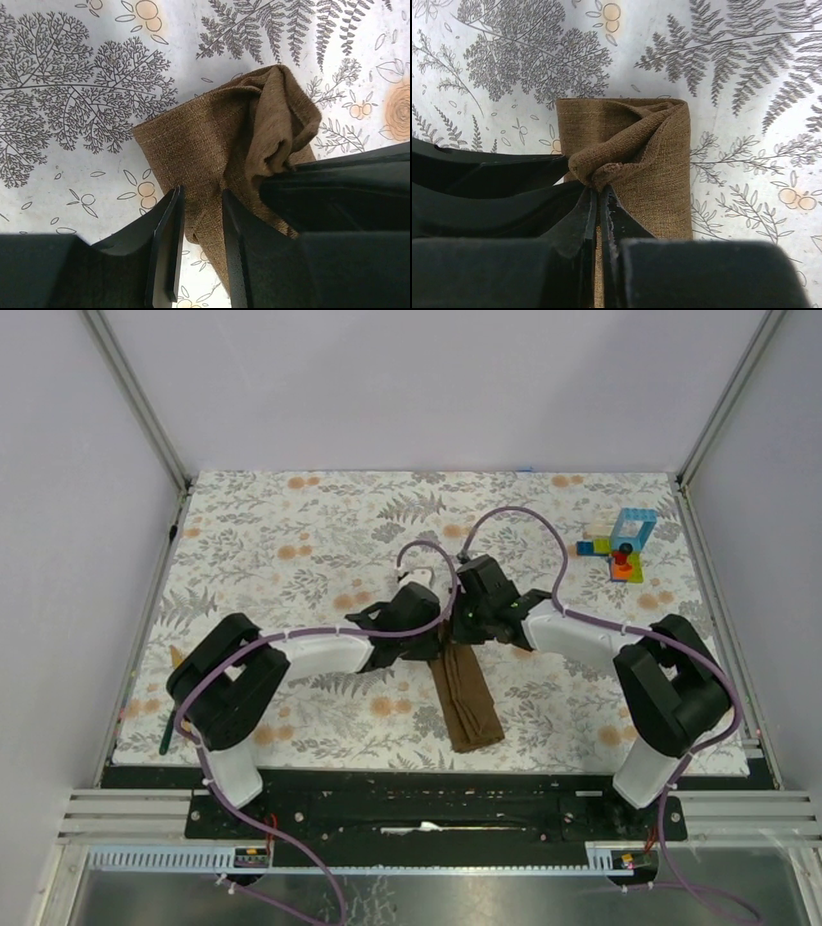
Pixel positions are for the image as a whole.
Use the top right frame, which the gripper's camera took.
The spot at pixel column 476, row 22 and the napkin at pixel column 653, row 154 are 17 centimeters apart.
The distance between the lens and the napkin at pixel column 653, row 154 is 14 centimeters.
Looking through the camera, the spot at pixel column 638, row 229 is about 9 centimeters away.
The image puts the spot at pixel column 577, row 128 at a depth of 17 centimeters.
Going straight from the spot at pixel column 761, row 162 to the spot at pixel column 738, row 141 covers 2 centimeters.
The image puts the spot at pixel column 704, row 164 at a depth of 17 centimeters.
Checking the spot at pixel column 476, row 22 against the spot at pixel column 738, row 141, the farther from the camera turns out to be the spot at pixel column 476, row 22.
